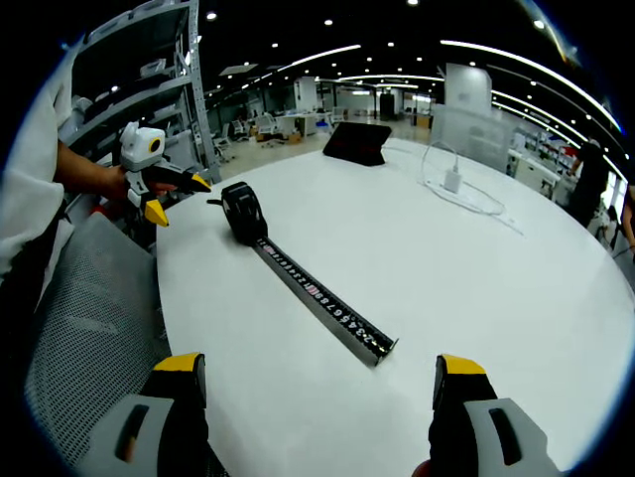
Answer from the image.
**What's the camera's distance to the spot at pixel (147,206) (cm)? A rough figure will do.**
Roughly 21cm.

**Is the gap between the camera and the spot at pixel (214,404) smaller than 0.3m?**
Yes.

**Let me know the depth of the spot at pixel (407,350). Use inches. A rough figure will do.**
The camera is 6in from the spot at pixel (407,350).

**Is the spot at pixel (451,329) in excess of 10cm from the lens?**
Yes.

